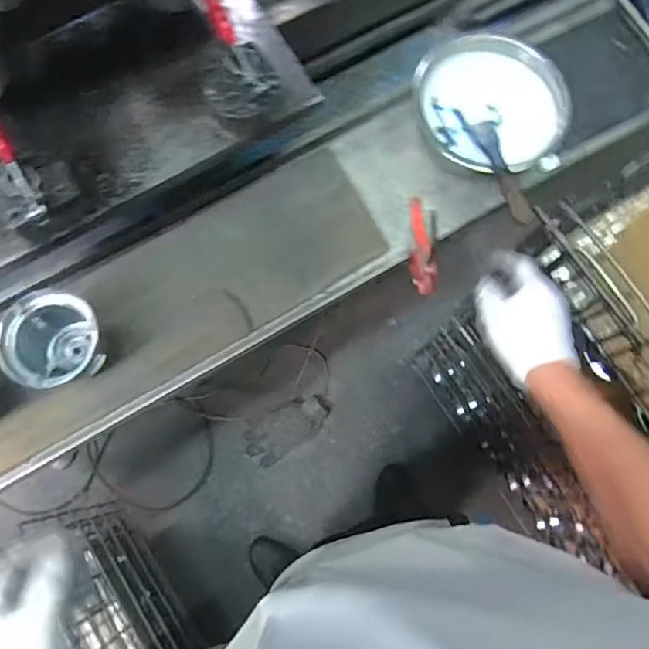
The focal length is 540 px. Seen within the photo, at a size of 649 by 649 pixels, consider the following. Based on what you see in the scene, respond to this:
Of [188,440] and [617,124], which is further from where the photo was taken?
[188,440]

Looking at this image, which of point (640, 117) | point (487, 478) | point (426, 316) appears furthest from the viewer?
point (426, 316)

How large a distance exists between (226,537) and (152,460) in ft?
0.843

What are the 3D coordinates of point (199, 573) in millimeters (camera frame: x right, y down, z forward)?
(-276, 551, 1188)

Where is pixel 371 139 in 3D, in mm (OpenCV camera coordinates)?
(57, -226, 665)

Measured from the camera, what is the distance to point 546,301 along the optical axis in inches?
19.85

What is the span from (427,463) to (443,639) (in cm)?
109.1

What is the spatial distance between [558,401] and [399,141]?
369 mm

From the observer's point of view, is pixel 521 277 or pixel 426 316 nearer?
pixel 521 277

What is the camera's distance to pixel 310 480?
1.324 metres

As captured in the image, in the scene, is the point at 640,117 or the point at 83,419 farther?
the point at 640,117

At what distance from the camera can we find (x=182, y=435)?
132.6cm

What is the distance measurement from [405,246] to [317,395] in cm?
79.4

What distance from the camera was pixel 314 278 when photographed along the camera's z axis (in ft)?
2.011

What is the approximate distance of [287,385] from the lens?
1.366 meters

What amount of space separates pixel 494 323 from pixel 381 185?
241mm

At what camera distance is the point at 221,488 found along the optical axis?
50.74 inches

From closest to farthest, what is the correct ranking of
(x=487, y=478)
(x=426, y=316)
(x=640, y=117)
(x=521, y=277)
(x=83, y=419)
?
1. (x=521, y=277)
2. (x=83, y=419)
3. (x=640, y=117)
4. (x=487, y=478)
5. (x=426, y=316)

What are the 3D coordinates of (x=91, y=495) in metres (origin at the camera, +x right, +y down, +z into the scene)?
(-0.489, 0.359, 1.129)

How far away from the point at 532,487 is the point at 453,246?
23.46 inches

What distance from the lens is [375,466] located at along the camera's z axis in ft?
4.385

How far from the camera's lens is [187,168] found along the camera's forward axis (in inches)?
20.16

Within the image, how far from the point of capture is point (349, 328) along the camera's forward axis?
1.399 m
